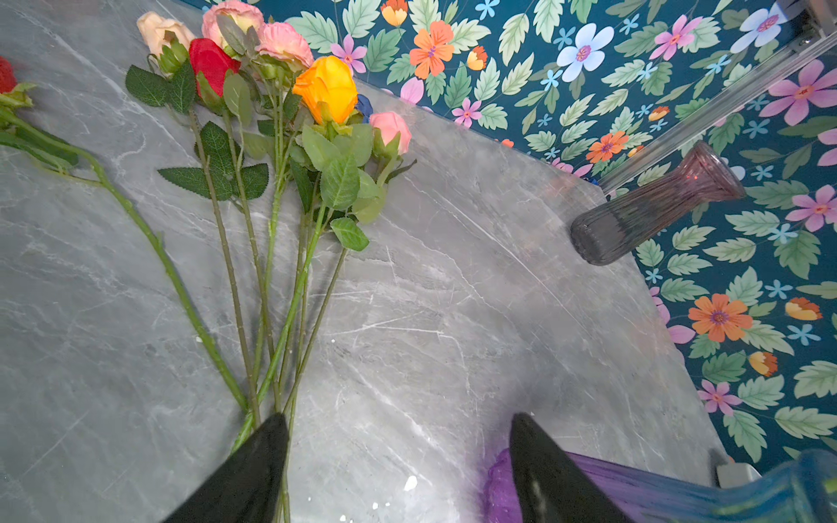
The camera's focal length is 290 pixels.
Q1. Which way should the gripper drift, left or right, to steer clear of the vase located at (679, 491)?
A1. Left.

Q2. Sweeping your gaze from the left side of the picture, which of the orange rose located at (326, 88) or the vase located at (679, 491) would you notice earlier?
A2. The orange rose.

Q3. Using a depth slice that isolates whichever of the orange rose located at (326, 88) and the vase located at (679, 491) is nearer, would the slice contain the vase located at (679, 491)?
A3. Yes.

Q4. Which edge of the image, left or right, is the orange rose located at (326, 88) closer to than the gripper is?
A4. Left.

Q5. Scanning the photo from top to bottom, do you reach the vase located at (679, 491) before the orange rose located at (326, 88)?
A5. No.

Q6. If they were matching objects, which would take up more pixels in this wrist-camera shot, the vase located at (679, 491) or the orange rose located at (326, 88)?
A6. The vase.

